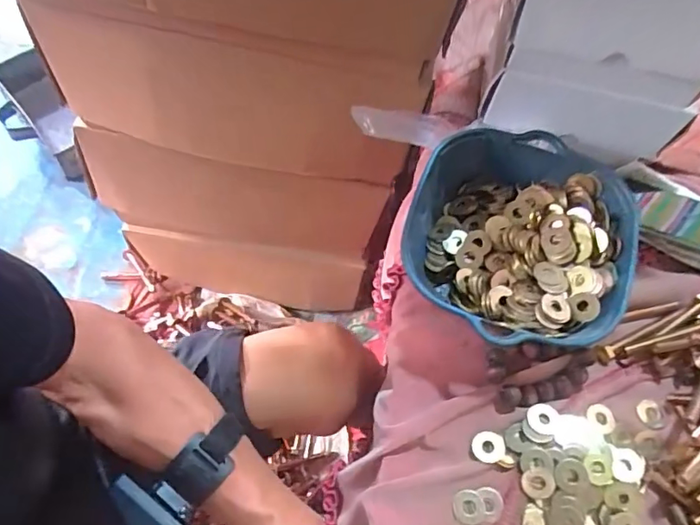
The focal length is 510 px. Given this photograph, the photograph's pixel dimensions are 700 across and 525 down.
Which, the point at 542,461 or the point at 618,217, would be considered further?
the point at 618,217

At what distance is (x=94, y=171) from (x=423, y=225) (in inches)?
17.55

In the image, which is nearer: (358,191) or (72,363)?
(72,363)

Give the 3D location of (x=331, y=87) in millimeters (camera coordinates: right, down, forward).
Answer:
(-17, -165, 486)

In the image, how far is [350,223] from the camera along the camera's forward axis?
0.72m

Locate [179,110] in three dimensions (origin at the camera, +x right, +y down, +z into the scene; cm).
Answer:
(-18.0, -16.0, 54.2)

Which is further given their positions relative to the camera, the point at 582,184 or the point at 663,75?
the point at 582,184

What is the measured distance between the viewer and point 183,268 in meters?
0.89

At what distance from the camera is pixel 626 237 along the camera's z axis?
44.2 cm

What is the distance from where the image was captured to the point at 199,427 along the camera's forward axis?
1.187ft

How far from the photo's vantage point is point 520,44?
43.8 centimetres

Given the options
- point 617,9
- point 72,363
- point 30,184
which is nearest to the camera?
point 72,363

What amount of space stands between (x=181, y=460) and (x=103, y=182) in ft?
1.50

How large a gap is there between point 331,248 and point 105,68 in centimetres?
38.0

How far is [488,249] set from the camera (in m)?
0.47

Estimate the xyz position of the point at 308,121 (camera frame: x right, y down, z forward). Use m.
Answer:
(-0.043, -0.145, 0.528)

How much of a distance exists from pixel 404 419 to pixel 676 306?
10.98 inches

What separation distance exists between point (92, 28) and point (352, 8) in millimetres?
248

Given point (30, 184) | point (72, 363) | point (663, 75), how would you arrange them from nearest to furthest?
point (72, 363)
point (663, 75)
point (30, 184)

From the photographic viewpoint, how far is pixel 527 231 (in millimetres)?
458

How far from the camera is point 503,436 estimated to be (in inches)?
16.92

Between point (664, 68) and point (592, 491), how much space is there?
1.133 feet

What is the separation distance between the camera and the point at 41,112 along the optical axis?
1010 millimetres
